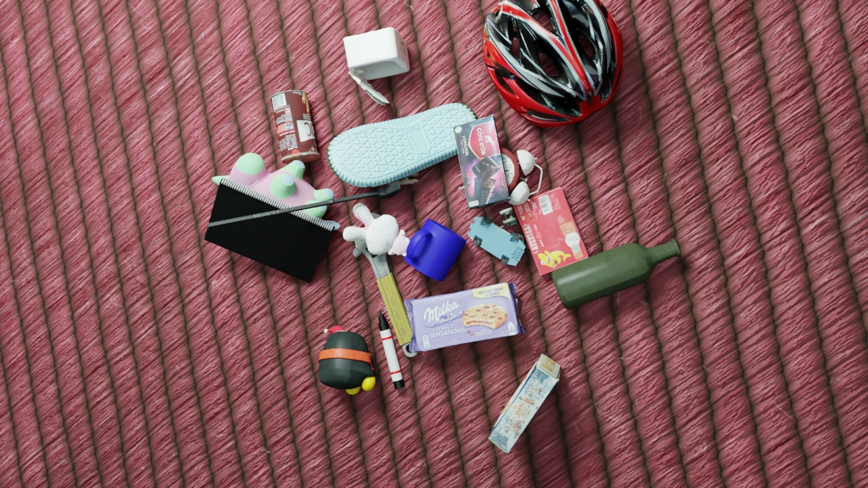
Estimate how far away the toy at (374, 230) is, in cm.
111.6
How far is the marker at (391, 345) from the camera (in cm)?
114.3
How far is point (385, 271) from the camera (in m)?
1.133
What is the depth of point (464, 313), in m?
1.068
